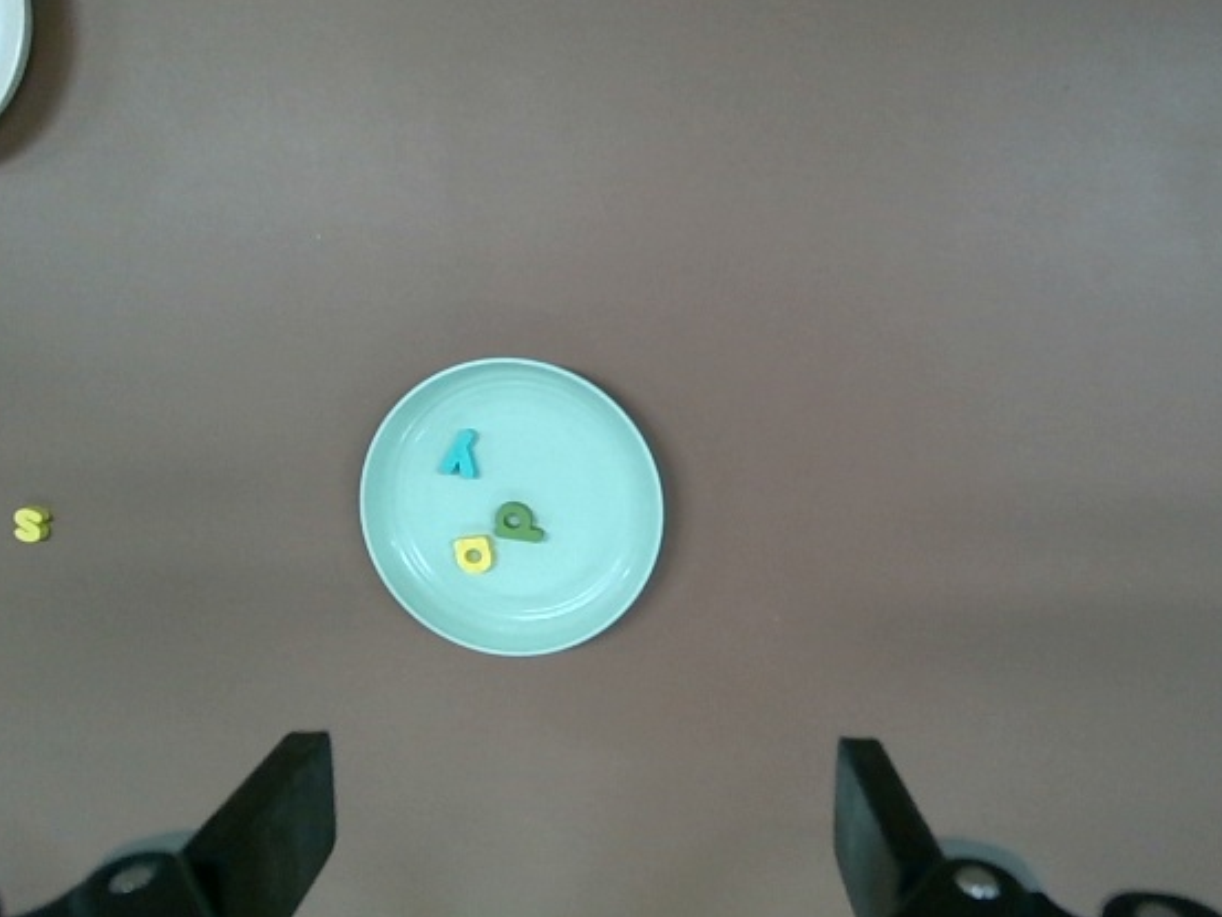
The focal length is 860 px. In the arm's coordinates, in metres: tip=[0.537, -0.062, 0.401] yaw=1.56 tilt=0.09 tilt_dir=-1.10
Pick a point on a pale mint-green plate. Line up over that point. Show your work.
Pale mint-green plate: pixel (557, 451)
Spot straight below the gripper: (675, 439)
Offset right in the image ≈ -0.077 m
Offset up in the image ≈ -0.007 m
Image right, in the arm's axes = (cos(yaw), sin(yaw)) = (cos(1.56), sin(1.56)) = (0.011, 1.000)
Image up, in the arm's axes = (-sin(yaw), cos(yaw)) = (-1.000, 0.011)
Move = offset right · image right + offset up · image up = -0.077 · (0.011, 1.000) + (-0.007) · (-1.000, 0.011) = (0.006, -0.077) m
Target = tip + move = (0.537, -0.062) + (0.006, -0.077) = (0.543, -0.139) m
Distance to move = √(0.006² + (-0.077)²) = 0.077 m
Lined up to begin with (within 0.02 m)? 0.077 ≥ 0.02, so no
